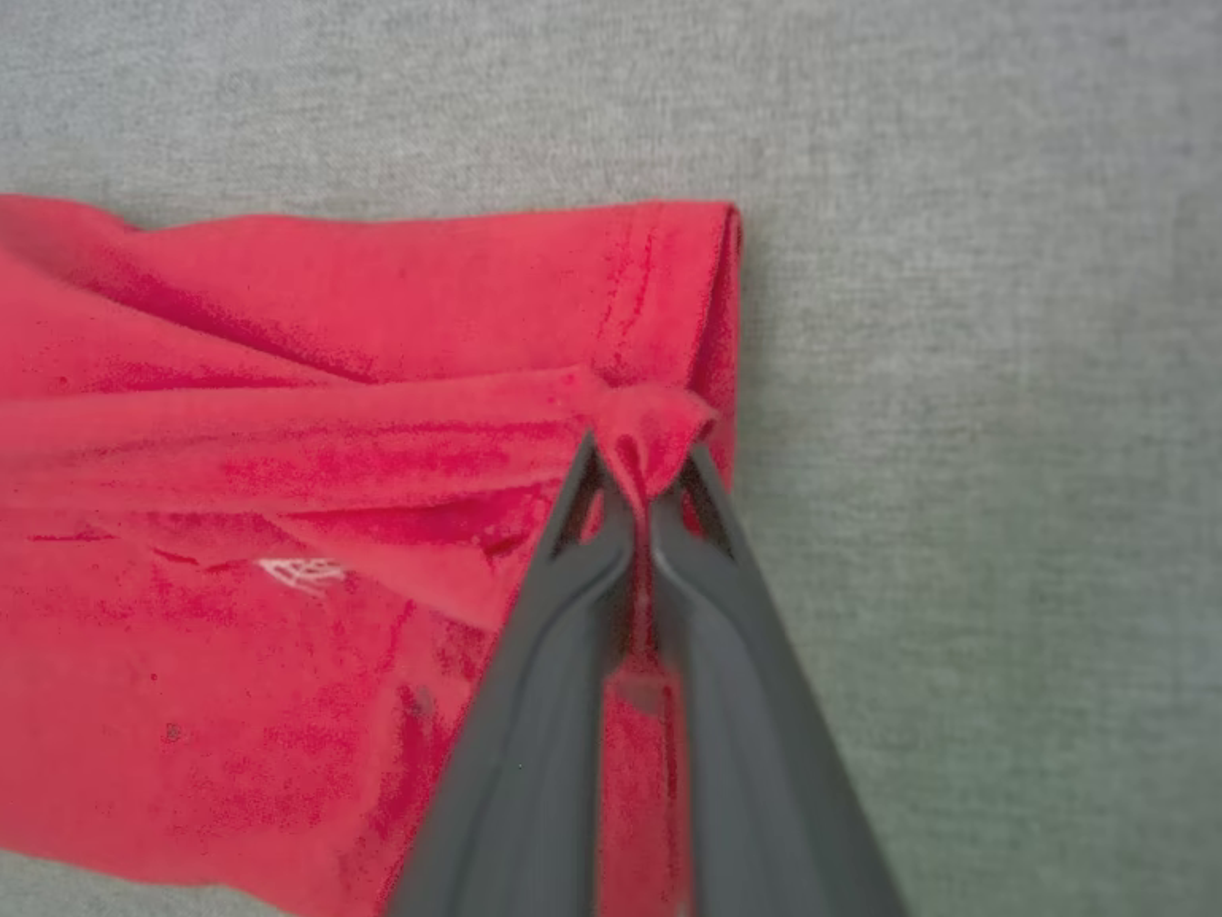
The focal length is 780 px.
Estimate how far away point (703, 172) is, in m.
0.14
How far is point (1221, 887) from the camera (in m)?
0.11
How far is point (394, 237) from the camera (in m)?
0.15
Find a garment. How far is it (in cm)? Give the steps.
Location: (92, 482)
Endpoints: (169, 882), (177, 228)
Size in the image = √((177 - 169)² + (882 - 228)²) = 654 px
True size ≈ 13.8 cm
Distance = focal length · true size / size in the image = 780 · 13.8 / 654 = 16.5 cm
